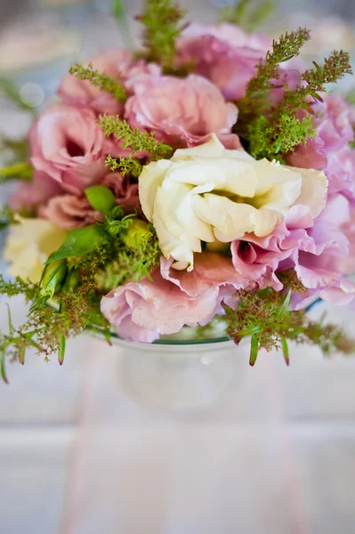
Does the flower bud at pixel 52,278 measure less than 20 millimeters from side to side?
Yep.
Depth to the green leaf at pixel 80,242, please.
345 millimeters.
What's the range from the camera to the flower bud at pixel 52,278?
341 millimeters.
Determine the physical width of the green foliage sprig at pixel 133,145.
22 millimeters.
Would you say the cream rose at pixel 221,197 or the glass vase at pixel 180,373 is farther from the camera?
The glass vase.
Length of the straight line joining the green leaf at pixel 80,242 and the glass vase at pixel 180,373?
175 millimeters.
